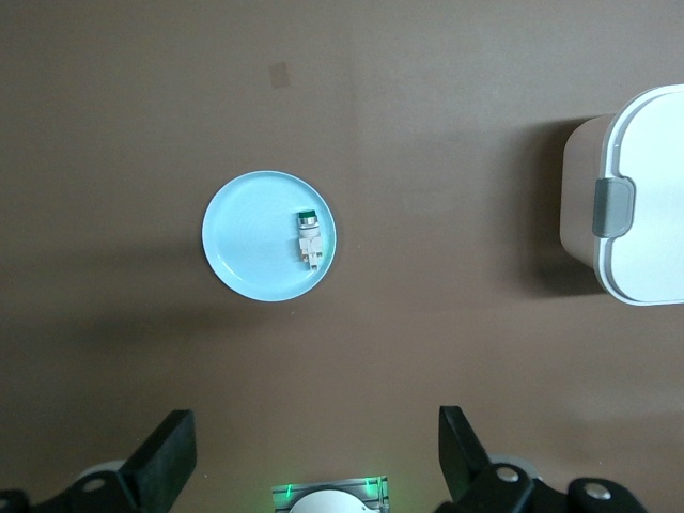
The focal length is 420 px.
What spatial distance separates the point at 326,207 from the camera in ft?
1.87

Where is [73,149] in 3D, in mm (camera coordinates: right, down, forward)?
(-366, -151, 552)

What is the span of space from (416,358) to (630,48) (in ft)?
1.70

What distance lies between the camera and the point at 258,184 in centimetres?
56.8

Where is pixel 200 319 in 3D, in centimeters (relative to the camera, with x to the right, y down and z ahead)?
(-21.7, 8.7, 61.7)

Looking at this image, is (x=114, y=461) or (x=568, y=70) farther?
(x=114, y=461)

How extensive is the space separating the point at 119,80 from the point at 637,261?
667 mm

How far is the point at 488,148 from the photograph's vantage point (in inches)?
22.46

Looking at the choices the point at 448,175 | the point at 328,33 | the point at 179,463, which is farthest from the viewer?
the point at 448,175

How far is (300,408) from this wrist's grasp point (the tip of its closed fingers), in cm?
52.9

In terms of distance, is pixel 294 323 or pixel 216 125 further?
pixel 294 323

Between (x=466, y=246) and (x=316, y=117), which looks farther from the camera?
(x=466, y=246)

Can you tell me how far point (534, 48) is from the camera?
1.775ft

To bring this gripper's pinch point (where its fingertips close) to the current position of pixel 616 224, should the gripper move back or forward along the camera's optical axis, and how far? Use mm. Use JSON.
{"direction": "forward", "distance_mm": 281}

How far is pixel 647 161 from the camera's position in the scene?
1.417 feet

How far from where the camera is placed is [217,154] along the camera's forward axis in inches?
22.05

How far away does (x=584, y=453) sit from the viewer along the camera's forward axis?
0.70m

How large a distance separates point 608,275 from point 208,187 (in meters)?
0.51

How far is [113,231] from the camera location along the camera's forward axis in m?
0.58

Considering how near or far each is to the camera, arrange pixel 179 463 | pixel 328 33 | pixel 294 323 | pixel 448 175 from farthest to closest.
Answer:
pixel 294 323 → pixel 448 175 → pixel 328 33 → pixel 179 463

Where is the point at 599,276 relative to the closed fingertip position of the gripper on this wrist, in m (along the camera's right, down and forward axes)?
(0.302, -0.045, 0.309)

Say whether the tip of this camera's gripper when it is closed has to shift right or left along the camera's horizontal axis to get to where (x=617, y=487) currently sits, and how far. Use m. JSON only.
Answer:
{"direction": "right", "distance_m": 0.073}

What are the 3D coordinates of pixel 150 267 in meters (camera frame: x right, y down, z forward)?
(-0.282, 0.010, 0.595)

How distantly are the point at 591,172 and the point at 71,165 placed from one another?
662mm

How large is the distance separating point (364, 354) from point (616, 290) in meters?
0.35

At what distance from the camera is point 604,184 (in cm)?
44.1

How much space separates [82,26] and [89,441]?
2.004 ft
